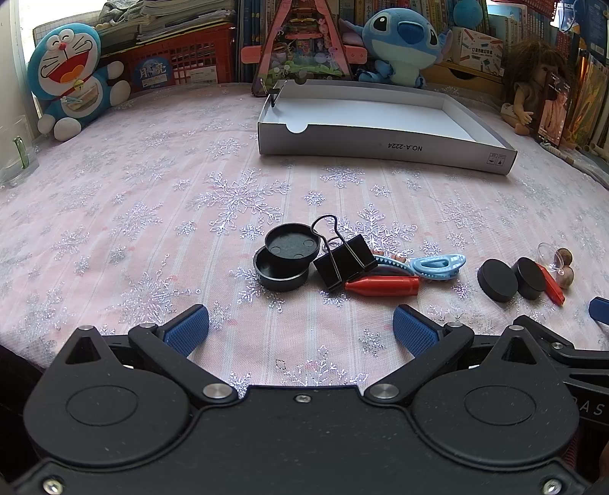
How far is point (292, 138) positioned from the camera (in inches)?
10.50

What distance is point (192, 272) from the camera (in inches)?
6.86

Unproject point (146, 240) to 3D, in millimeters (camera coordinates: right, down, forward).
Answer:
(-119, 0, 193)

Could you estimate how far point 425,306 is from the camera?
15.8cm

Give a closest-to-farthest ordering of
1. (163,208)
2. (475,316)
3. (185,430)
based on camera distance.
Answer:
(185,430)
(475,316)
(163,208)

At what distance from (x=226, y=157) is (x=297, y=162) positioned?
76 millimetres

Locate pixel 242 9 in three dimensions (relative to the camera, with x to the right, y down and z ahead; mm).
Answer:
(-123, -471, 429)

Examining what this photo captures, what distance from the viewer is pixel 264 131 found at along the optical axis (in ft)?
0.86

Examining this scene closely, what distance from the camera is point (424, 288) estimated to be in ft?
0.55

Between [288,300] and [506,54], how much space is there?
2.429ft

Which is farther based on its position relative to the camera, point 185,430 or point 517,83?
point 517,83

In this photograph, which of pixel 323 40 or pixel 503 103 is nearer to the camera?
pixel 323 40

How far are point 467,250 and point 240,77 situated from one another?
0.54 m

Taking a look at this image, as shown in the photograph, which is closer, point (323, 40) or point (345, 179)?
point (345, 179)

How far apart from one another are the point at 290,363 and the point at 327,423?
88mm

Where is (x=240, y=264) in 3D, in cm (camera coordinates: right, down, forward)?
(-4.0, 1.6, 18.1)

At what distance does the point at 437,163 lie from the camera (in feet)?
0.92

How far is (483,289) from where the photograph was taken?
0.17 metres

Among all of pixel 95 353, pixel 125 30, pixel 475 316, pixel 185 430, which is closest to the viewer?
pixel 185 430

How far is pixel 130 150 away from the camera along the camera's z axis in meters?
0.31

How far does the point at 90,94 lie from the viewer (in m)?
0.40

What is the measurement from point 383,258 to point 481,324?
77 mm

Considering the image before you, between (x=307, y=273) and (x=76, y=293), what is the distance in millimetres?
168
